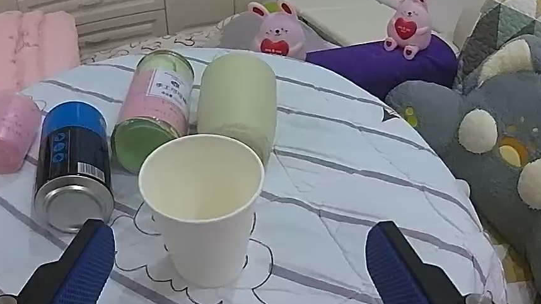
To reach the pale green cylinder, the grey plush would have to move horizontally in the image, toward the left.
Pushing the pale green cylinder to the grey plush moves it, in depth from the camera, farther
If the grey plush were picked up and set down at the cup, it would have traveled across the image to the left.
The pink canister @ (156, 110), when compared with the grey plush in the photo, sits on the left.
In distance from the camera, the grey plush compared with the cup is farther.
